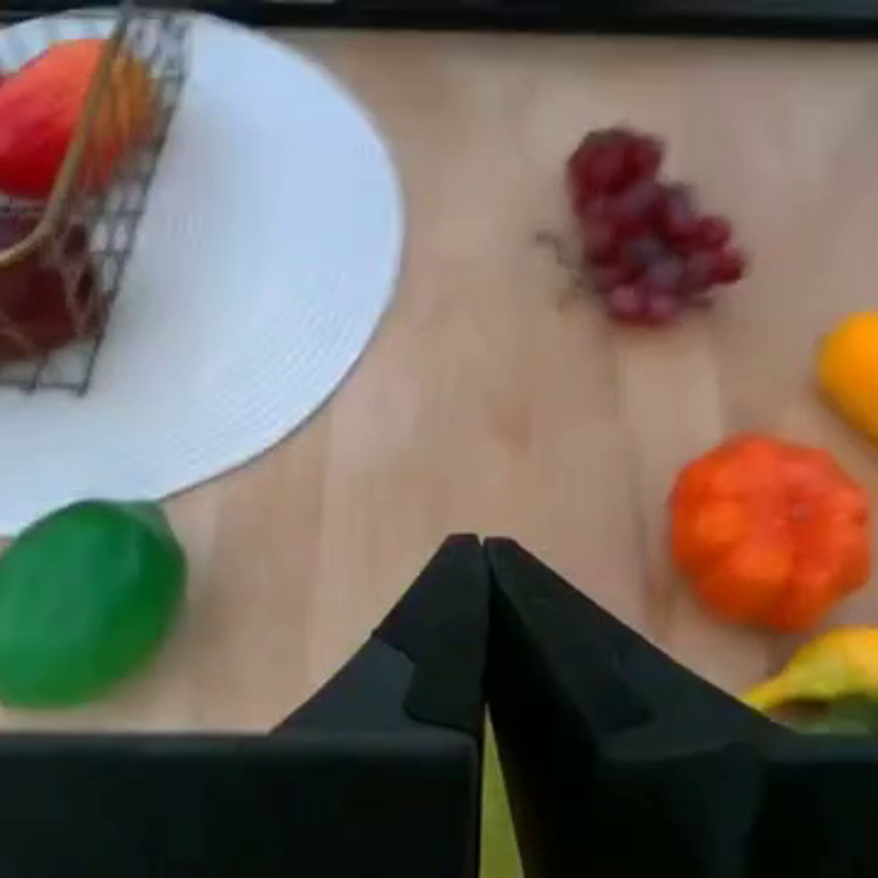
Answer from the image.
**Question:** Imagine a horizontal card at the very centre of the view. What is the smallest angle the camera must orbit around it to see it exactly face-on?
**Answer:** ~29 degrees

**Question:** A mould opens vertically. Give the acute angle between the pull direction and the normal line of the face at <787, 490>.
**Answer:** ~4 degrees

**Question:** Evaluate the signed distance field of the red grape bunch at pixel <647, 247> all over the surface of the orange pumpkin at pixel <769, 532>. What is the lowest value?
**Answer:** ~94 mm

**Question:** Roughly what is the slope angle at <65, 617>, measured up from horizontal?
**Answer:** ~15 degrees

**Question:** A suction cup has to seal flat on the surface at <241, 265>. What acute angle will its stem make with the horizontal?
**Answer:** ~89 degrees

